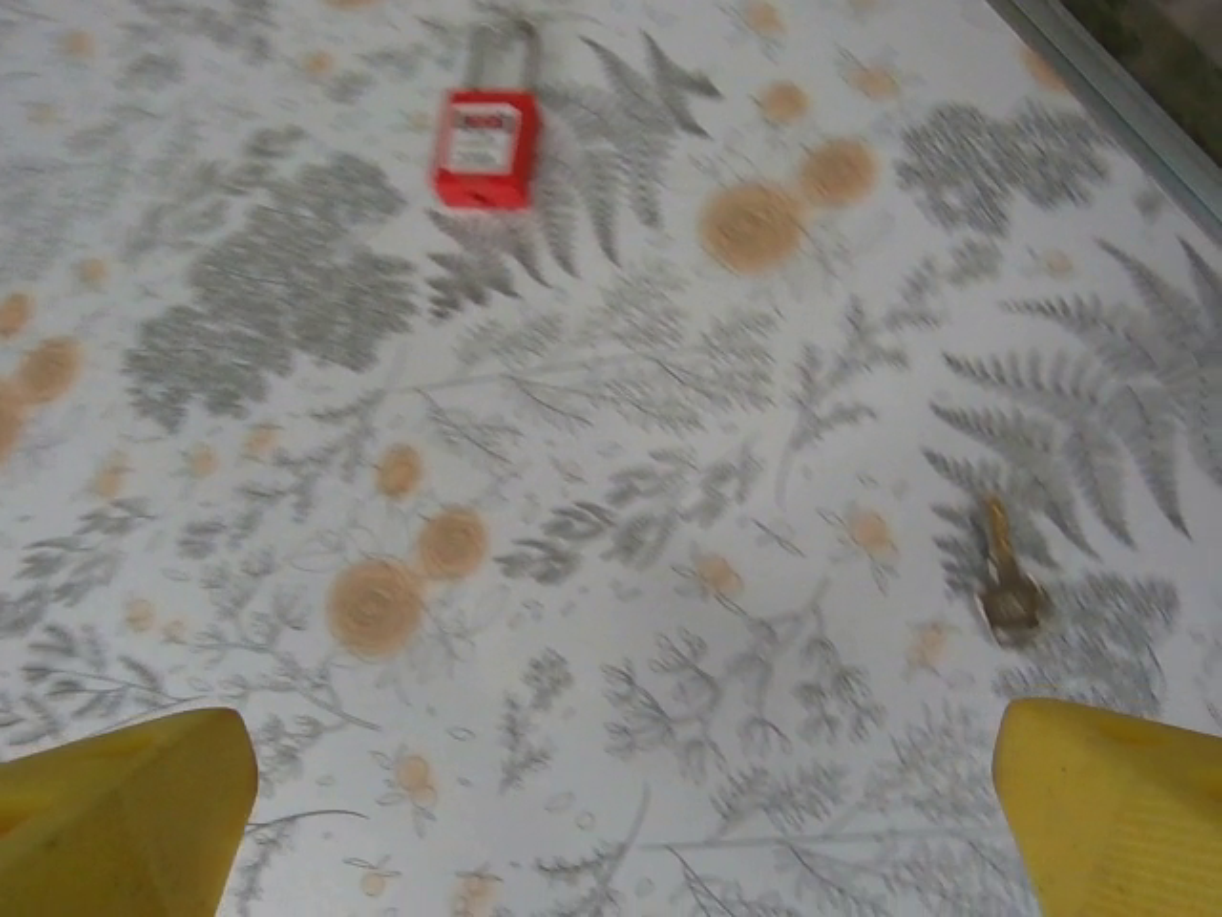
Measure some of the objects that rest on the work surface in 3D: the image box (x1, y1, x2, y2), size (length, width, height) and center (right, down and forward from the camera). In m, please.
red padlock: [433, 21, 540, 210]; [0.075, 0.041, 0.020]; [-0.049, -0.143, 0.320] m

